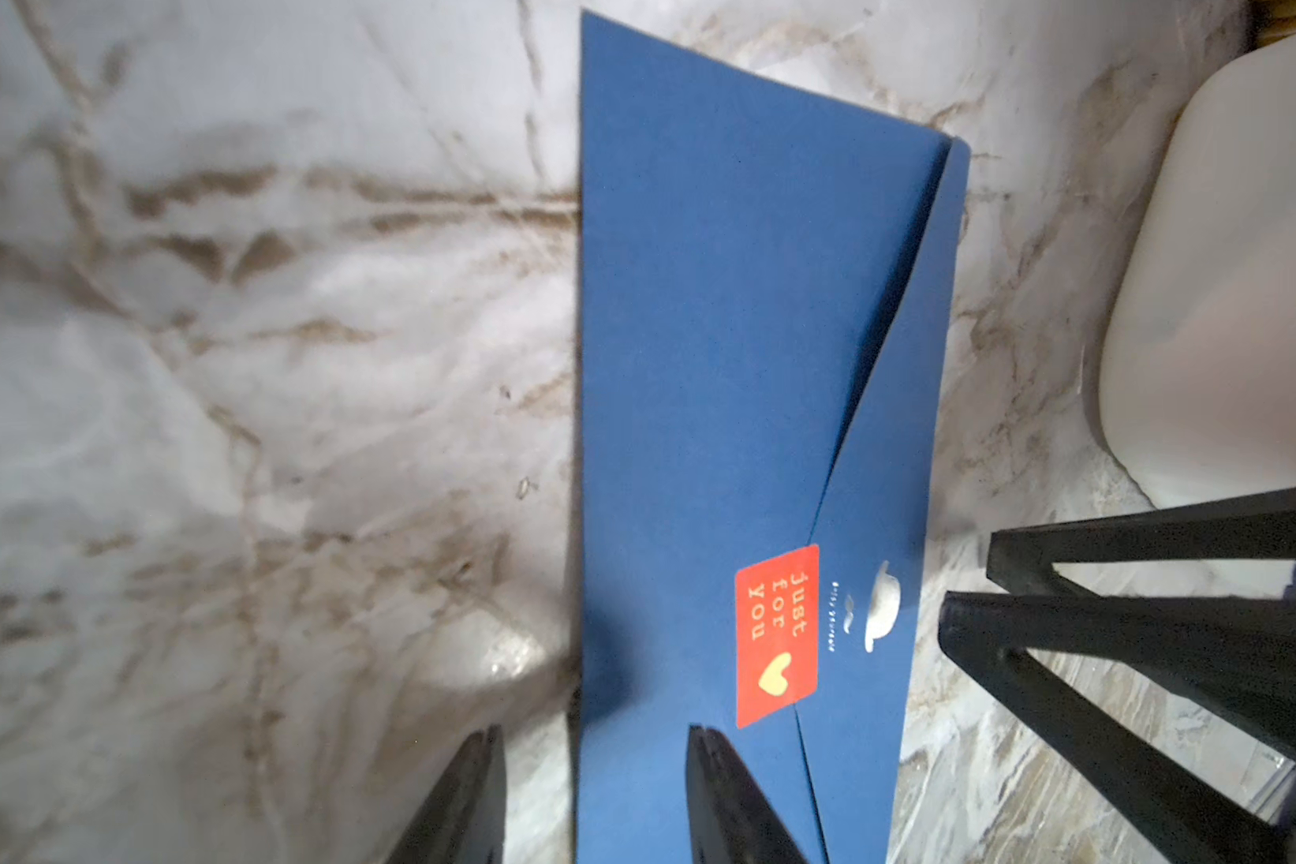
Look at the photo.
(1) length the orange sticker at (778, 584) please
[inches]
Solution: approximately 1.4 inches
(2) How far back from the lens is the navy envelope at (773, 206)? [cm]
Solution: approximately 10.9 centimeters
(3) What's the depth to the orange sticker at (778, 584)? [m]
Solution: approximately 0.122 meters
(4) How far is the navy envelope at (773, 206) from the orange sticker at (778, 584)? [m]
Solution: approximately 0.077 meters
